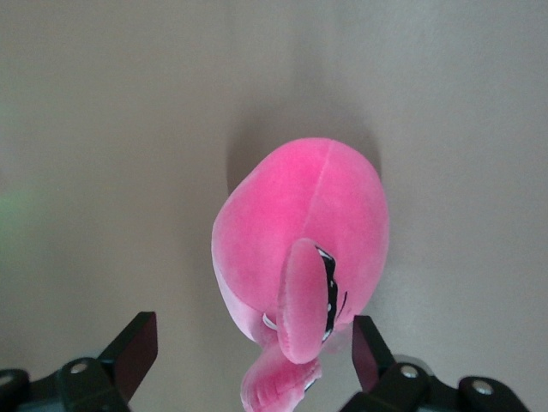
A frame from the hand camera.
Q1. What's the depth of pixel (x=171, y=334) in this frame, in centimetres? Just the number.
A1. 44.8

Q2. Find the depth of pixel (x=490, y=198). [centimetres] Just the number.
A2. 28.9

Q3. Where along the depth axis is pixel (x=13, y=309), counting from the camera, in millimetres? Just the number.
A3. 528

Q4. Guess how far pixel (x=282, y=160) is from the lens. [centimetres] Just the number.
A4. 23.7

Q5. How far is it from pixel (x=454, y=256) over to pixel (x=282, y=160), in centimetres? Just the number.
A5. 19.9

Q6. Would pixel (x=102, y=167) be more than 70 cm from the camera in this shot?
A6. no

